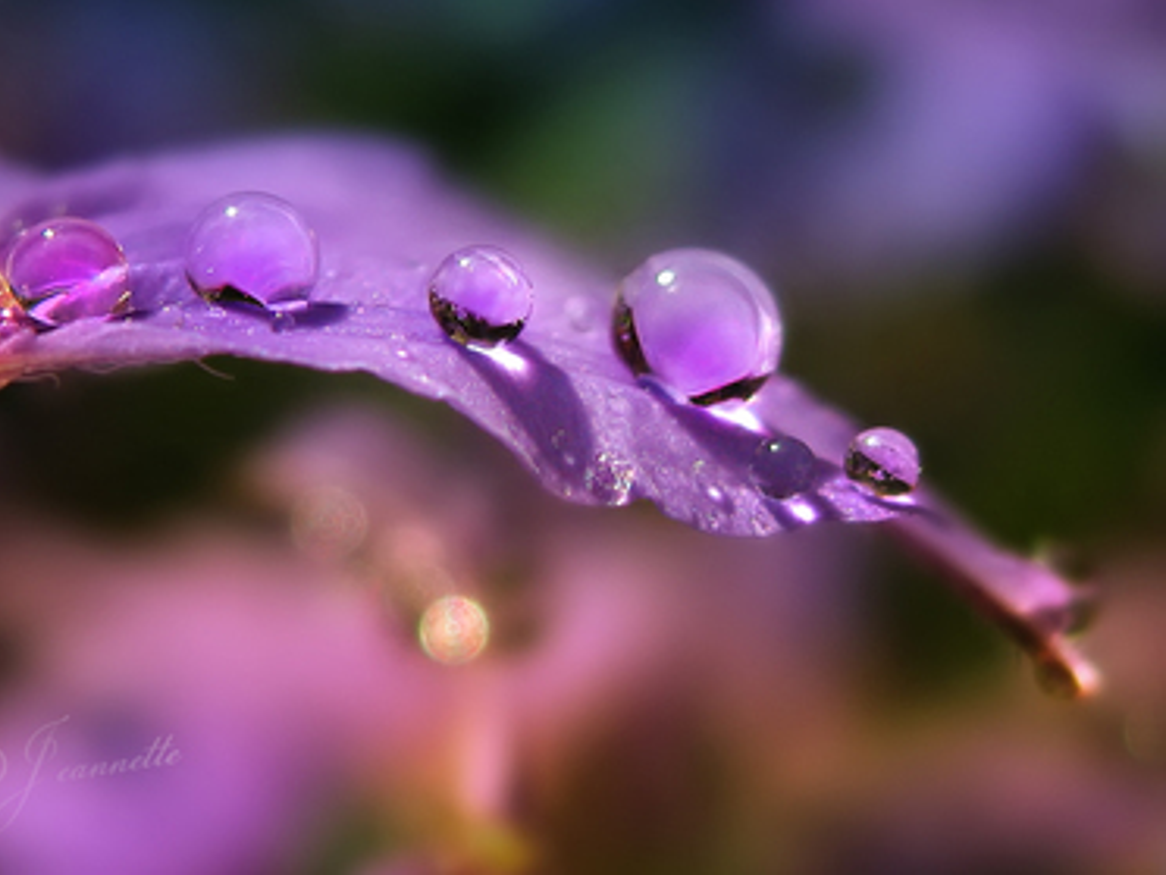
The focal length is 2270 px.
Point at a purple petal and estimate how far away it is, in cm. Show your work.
Pixel: (487, 384)
Endpoints: (45, 186), (1079, 600)
Span in the image = sqrt((1079 - 45)^2 + (600 - 186)^2) = 1114 px
True span: about 1.9 cm
Distance from the camera = focal length * true span / span in the image = 2270 * 1.9 / 1114 = 3.9 cm
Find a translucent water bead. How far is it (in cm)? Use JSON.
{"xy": [697, 324], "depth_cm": 3.8}
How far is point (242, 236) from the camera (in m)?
0.040
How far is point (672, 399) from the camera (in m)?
0.039
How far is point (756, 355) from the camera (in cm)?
3.8
